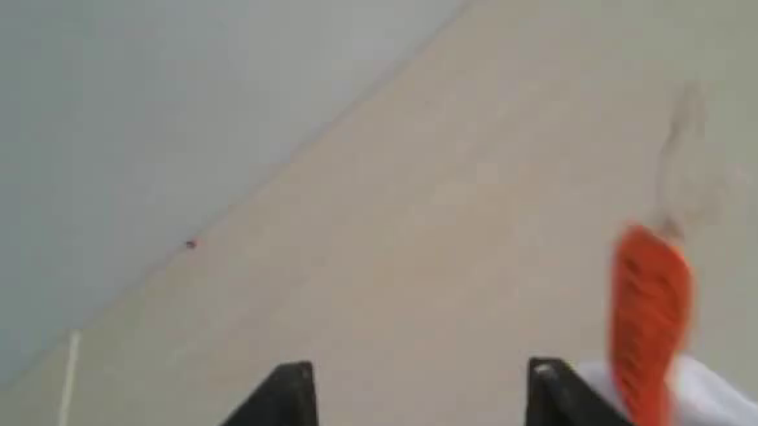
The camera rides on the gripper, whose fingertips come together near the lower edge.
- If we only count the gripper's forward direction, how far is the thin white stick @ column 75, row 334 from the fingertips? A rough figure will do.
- 0.29m
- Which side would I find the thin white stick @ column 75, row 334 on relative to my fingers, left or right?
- left
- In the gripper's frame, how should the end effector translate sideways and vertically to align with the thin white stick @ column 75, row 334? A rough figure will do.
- left: 0.24m, down: 0.15m
